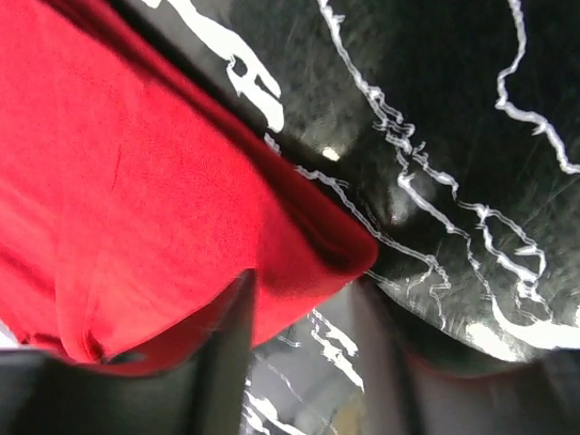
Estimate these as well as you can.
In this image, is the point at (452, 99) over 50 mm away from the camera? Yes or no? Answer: Yes.
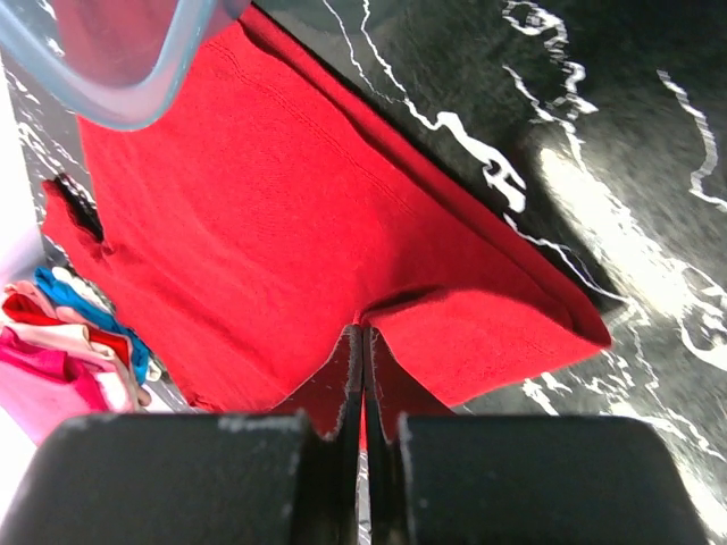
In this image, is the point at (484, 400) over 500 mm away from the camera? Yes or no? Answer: No.
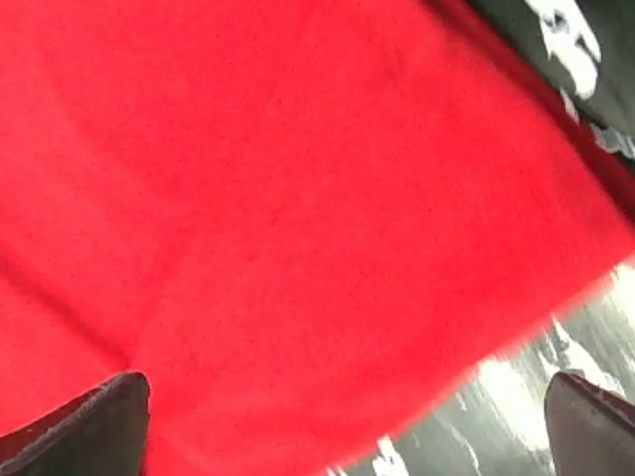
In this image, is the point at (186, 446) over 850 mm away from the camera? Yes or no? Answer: No.
